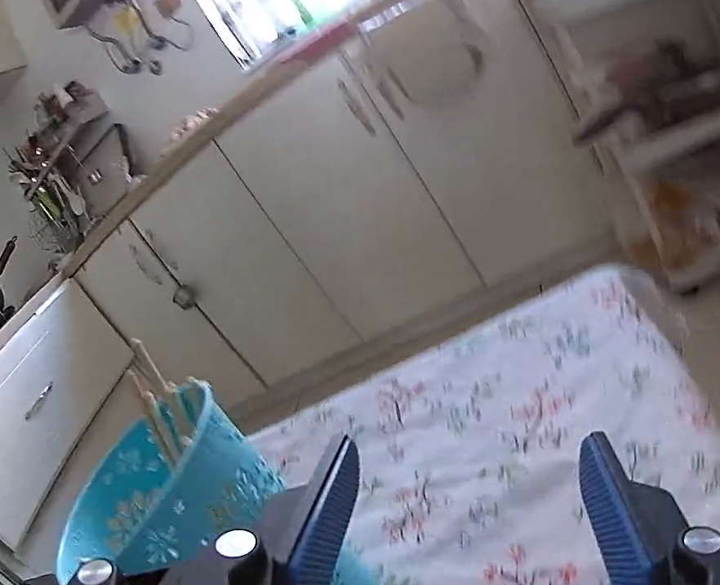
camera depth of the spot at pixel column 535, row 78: 91 centimeters
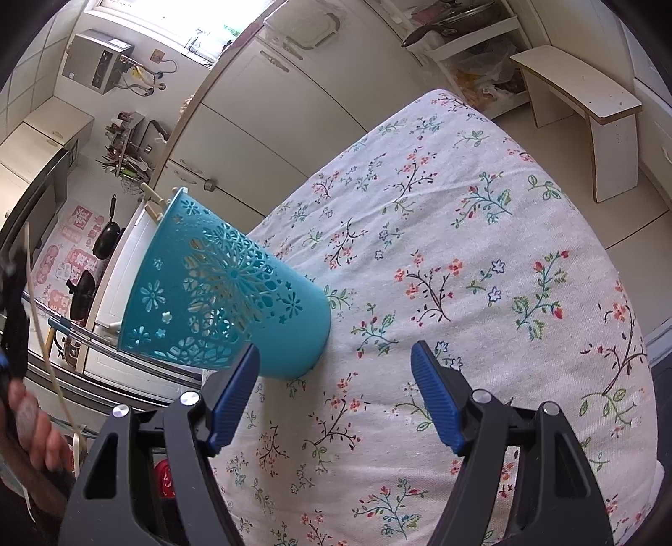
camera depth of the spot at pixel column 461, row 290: 15 centimeters
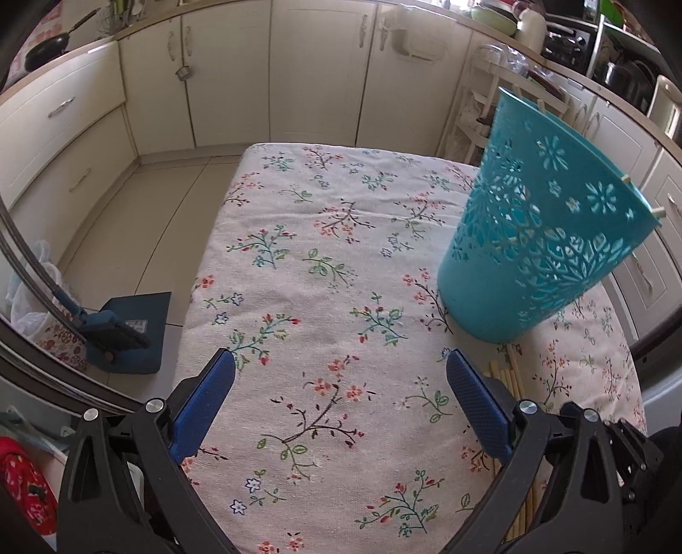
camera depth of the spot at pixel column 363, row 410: 14 centimeters
